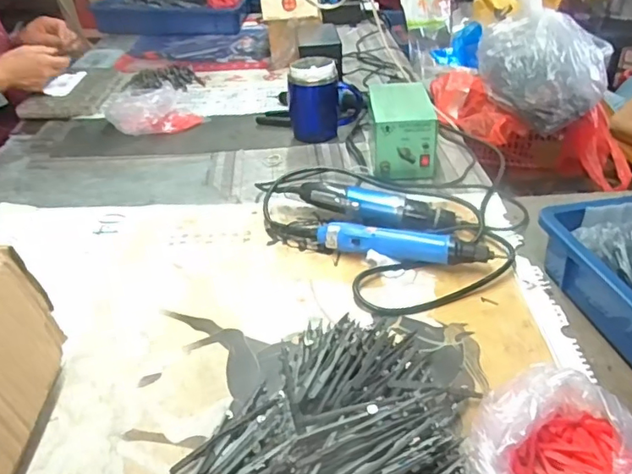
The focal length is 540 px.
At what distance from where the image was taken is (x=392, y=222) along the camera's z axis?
2.310ft

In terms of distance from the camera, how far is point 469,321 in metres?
0.57

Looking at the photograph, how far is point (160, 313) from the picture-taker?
60.6 centimetres

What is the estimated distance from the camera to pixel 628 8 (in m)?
1.86

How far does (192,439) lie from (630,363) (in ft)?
1.37

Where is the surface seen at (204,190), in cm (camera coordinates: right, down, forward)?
(-16.9, -7.0, 82.6)

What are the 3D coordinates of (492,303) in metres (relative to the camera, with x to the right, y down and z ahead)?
(0.197, 0.074, 0.597)

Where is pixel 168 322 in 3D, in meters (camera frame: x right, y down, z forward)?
(-0.160, 0.093, 0.595)

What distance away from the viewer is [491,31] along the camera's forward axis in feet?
3.27

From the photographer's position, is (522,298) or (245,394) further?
(522,298)

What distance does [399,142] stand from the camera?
78.6 cm

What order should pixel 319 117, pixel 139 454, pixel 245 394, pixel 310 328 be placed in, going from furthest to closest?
1. pixel 319 117
2. pixel 310 328
3. pixel 245 394
4. pixel 139 454

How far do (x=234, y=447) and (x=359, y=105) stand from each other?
2.109 feet

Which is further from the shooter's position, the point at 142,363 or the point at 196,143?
the point at 196,143

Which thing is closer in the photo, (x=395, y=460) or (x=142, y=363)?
(x=395, y=460)

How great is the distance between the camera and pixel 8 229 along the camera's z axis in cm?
73.7

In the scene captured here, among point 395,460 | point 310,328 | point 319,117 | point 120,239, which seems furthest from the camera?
point 319,117

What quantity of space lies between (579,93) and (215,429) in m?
0.80

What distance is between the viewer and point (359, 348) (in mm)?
522

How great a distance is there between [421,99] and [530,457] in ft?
1.80

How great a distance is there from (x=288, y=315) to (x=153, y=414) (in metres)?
0.17

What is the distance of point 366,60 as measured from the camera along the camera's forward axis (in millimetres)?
1290

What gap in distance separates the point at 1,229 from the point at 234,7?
1.02 m
